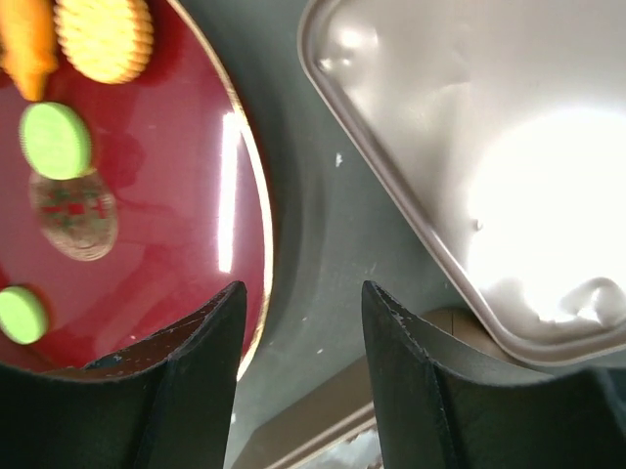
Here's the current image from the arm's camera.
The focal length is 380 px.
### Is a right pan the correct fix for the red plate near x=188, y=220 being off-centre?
no

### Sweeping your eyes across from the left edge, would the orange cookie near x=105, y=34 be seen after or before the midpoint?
before

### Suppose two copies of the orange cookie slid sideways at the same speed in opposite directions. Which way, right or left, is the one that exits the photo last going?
right

